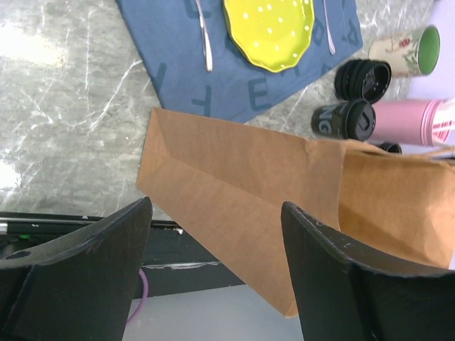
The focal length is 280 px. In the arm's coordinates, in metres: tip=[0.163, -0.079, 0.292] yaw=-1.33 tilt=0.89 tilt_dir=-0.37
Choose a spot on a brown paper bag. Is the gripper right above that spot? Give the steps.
Brown paper bag: at (220, 175)
Going straight down, the gripper lands at: (104, 151)
Error right in the image: about 0.067 m
Error up in the image: about -0.008 m
Image right, in the arm's axes = (cos(yaw), sin(yaw)) = (cos(-1.33), sin(-1.33)) = (0.238, -0.971)
Image up, in the arm's axes = (-sin(yaw), cos(yaw)) = (0.971, 0.238)
Move = error right * image right + error up * image up = 0.067 * (0.238, -0.971) + (-0.008) * (0.971, 0.238) = (0.008, -0.067) m
New position = tip + move = (0.163, -0.079) + (0.008, -0.067) = (0.171, -0.146) m
Distance to move = sqrt(0.008^2 + (-0.067)^2) = 0.067 m
Lined up (within 0.02 m)? 0.067 >= 0.02, so no
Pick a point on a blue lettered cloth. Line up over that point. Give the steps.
Blue lettered cloth: at (239, 90)
Going straight down, the gripper lands at: (104, 151)
Error right in the image: about 0.220 m
Error up in the image: about 0.092 m
Image right, in the arm's axes = (cos(yaw), sin(yaw)) = (cos(-1.33), sin(-1.33)) = (0.238, -0.971)
Image up, in the arm's axes = (-sin(yaw), cos(yaw)) = (0.971, 0.238)
Move = error right * image right + error up * image up = 0.220 * (0.238, -0.971) + 0.092 * (0.971, 0.238) = (0.142, -0.192) m
New position = tip + move = (0.163, -0.079) + (0.142, -0.192) = (0.305, -0.271) m
Distance to move = sqrt(0.142^2 + (-0.192)^2) = 0.239 m
Lined up to begin with (within 0.02 m)? 0.239 >= 0.02, so no
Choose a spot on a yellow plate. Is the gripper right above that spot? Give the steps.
Yellow plate: at (271, 31)
Going straight down, the gripper lands at: (104, 151)
Error right in the image: about 0.281 m
Error up in the image: about 0.195 m
Image right, in the arm's axes = (cos(yaw), sin(yaw)) = (cos(-1.33), sin(-1.33)) = (0.238, -0.971)
Image up, in the arm's axes = (-sin(yaw), cos(yaw)) = (0.971, 0.238)
Move = error right * image right + error up * image up = 0.281 * (0.238, -0.971) + 0.195 * (0.971, 0.238) = (0.256, -0.226) m
New position = tip + move = (0.163, -0.079) + (0.256, -0.226) = (0.419, -0.305) m
Distance to move = sqrt(0.256^2 + (-0.226)^2) = 0.341 m
Lined up (within 0.02 m)? 0.341 >= 0.02, so no
